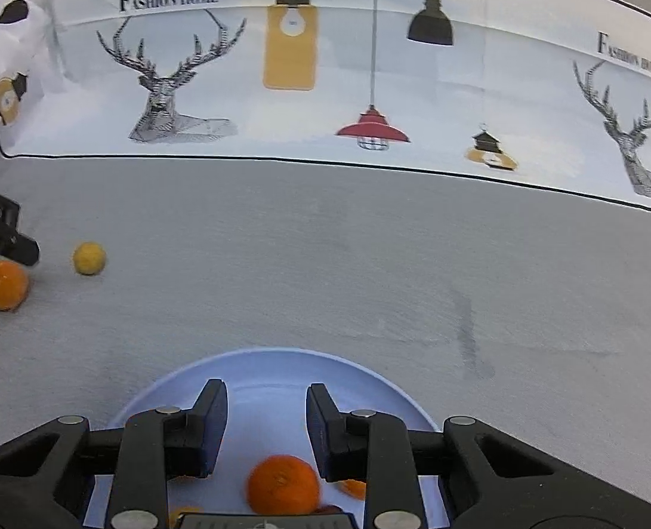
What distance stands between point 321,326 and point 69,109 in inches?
18.17

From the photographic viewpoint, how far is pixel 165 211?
0.38 m

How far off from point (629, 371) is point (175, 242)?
1.274 feet

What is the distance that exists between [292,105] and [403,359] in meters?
0.34

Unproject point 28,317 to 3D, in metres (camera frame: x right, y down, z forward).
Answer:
(-0.228, 0.039, 0.288)

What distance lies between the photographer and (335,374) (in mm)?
258

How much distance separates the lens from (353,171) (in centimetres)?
44.2

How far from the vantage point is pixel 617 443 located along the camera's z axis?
9.59 inches

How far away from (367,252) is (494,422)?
0.545 feet

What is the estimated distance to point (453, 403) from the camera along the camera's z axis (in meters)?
0.27

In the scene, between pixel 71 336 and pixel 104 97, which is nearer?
pixel 71 336

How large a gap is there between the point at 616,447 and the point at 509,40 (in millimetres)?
468

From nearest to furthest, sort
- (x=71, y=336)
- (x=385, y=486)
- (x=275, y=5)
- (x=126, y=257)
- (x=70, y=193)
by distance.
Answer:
1. (x=385, y=486)
2. (x=71, y=336)
3. (x=126, y=257)
4. (x=70, y=193)
5. (x=275, y=5)

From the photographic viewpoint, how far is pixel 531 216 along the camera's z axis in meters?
0.41

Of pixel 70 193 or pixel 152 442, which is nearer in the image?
pixel 152 442

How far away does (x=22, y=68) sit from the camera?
433mm

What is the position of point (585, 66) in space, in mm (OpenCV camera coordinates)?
(358, -265, 484)

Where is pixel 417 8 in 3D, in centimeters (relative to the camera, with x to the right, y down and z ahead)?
(12.1, -31.1, 47.2)

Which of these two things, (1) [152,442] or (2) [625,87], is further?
(2) [625,87]

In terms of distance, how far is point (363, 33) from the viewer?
1.604ft

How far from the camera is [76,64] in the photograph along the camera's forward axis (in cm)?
50.0

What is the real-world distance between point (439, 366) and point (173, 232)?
0.786 feet

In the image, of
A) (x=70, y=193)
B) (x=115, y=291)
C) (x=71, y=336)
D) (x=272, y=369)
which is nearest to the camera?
(x=272, y=369)
